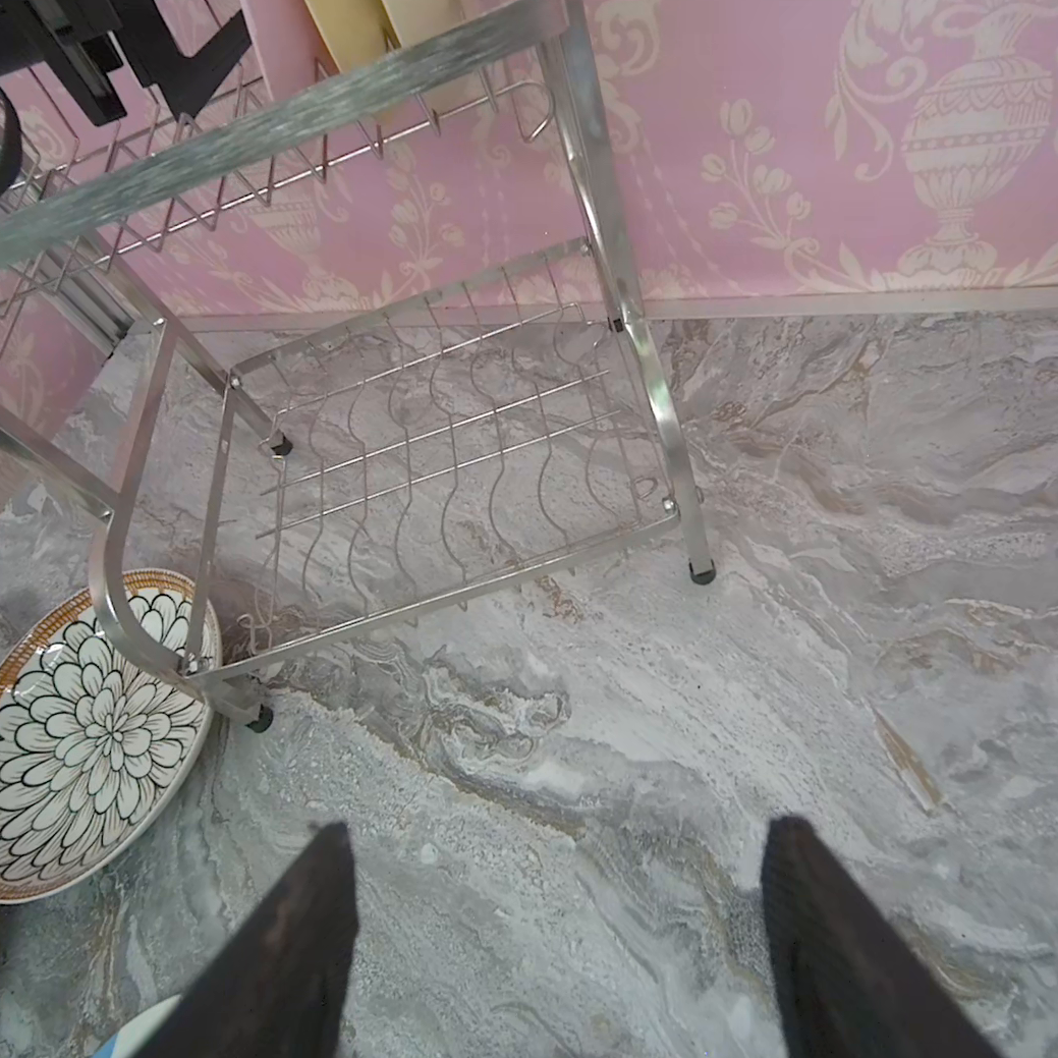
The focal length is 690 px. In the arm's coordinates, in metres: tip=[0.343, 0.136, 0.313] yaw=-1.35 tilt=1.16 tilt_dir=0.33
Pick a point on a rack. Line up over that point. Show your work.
Rack: at (165, 162)
Where the gripper would land: (716, 995)
Gap right in the image ≈ -0.100 m
Gap up in the image ≈ 0.162 m
Image right, in the arm's axes = (cos(yaw), sin(yaw)) = (cos(-1.35), sin(-1.35)) = (0.219, -0.976)
Image up, in the arm's axes = (-sin(yaw), cos(yaw)) = (0.976, 0.219)
Move = gap right × image right + gap up × image up = -0.100 × (0.219, -0.976) + 0.162 × (0.976, 0.219) = (0.136, 0.133) m
Goal = tip + move = (0.343, 0.136) + (0.136, 0.133) = (0.479, 0.269) m
Distance to move = √(0.136² + 0.133²) = 0.190 m
Already lined up (within 0.02 m)? 0.190 ≥ 0.02, so no
